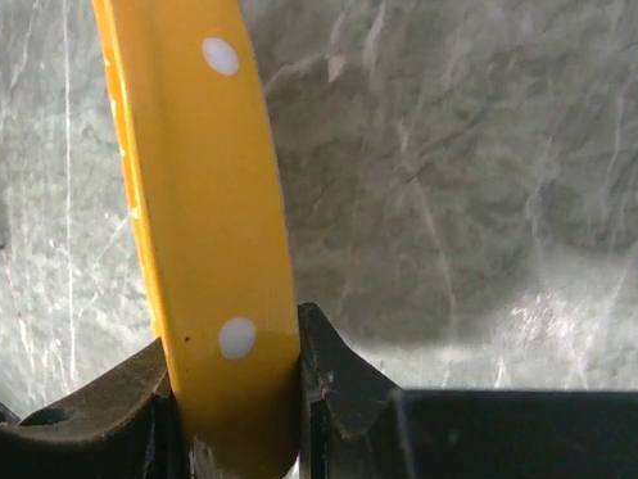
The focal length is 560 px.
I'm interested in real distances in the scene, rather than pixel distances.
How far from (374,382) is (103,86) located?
27.4 cm

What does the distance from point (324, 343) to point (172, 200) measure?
0.042 m

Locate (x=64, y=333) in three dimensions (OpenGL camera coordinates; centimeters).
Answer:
(-20.6, -7.6, -43.6)

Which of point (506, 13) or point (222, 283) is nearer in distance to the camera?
point (222, 283)

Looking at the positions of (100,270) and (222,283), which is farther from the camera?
(100,270)

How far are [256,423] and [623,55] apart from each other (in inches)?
4.90

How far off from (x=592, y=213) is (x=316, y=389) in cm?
10.7

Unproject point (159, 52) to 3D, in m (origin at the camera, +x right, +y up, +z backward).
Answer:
(-0.025, 0.029, -0.084)

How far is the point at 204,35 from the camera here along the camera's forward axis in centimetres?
8.8

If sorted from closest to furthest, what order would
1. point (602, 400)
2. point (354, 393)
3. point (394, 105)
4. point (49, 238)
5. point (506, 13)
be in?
point (602, 400) < point (354, 393) < point (506, 13) < point (394, 105) < point (49, 238)

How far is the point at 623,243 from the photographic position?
0.154 m

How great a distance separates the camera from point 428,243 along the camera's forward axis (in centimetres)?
19.3

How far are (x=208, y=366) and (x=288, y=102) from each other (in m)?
0.148

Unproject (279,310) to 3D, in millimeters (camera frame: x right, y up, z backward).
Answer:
(-7, -12, -97)

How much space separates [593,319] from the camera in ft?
0.537

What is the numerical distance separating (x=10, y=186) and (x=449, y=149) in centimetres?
38.9

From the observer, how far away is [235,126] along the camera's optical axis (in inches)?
3.52

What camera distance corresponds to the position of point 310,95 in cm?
21.0

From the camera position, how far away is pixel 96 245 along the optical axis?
357 mm

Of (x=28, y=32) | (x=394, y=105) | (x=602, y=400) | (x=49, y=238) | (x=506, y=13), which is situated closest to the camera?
(x=602, y=400)

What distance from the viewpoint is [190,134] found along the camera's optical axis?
8.5 centimetres

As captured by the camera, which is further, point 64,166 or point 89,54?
point 64,166

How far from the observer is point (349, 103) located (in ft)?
0.655
